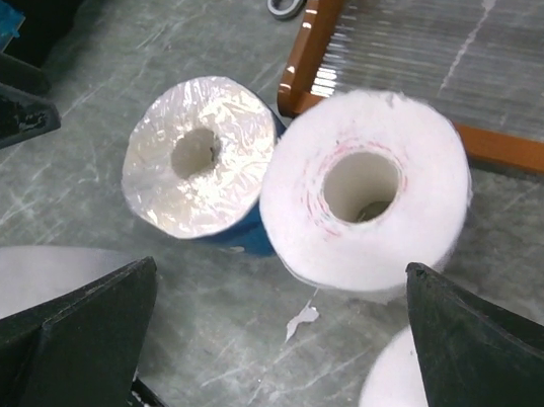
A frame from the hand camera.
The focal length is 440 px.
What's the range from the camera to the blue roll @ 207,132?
About 28.3 centimeters

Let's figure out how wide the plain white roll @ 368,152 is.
About 10.7 centimeters

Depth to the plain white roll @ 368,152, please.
About 23.5 centimeters

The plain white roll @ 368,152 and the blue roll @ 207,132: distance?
About 10.9 centimeters

